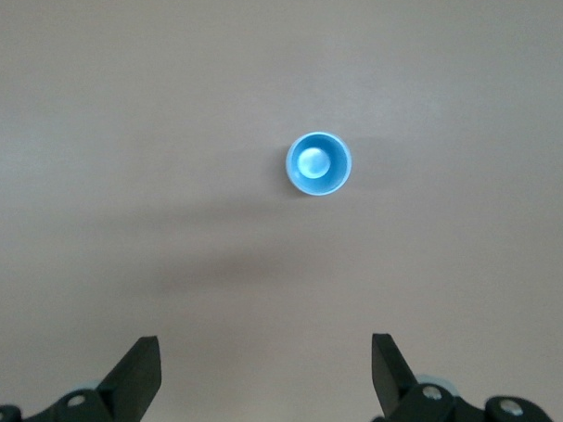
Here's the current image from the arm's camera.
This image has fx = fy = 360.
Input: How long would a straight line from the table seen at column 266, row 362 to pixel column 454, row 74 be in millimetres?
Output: 545 millimetres
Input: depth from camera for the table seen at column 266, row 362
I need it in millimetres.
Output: 605 millimetres
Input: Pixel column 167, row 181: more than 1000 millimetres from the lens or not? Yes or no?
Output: no
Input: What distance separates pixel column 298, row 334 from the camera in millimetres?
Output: 595 millimetres
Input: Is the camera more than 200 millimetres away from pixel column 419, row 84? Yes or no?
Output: yes
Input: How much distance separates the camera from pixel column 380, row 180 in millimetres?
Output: 554 millimetres
